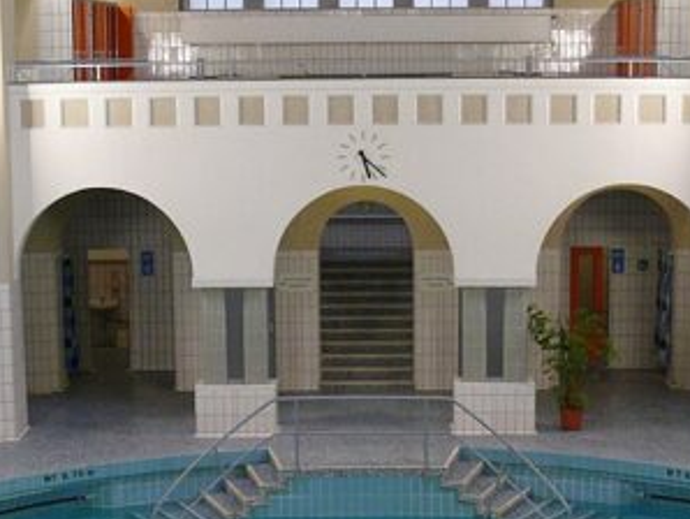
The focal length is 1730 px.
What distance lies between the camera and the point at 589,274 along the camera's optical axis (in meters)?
25.8

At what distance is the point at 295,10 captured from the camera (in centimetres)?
2592

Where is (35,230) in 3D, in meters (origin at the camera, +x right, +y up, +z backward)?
(-4.29, 0.39, -24.09)

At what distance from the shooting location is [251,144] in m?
21.4

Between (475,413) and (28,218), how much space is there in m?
6.05

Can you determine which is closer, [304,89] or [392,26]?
[304,89]

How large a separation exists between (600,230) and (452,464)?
6908mm

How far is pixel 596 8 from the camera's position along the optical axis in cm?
2597

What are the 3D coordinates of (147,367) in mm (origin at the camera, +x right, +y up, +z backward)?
(-2970, -1617, -25894)

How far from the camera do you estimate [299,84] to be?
69.6 feet

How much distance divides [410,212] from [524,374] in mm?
3180

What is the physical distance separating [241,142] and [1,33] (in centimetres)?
313

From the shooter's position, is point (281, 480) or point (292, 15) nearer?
point (281, 480)

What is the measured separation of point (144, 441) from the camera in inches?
829

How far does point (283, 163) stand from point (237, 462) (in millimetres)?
3737

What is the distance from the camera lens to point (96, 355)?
26.2 m

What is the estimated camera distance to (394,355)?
24.7 m

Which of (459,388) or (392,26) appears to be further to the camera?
(392,26)

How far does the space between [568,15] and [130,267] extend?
750 centimetres

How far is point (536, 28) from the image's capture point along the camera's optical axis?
2570 cm

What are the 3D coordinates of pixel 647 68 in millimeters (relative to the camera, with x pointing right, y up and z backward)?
(4185, 2636, -24100)
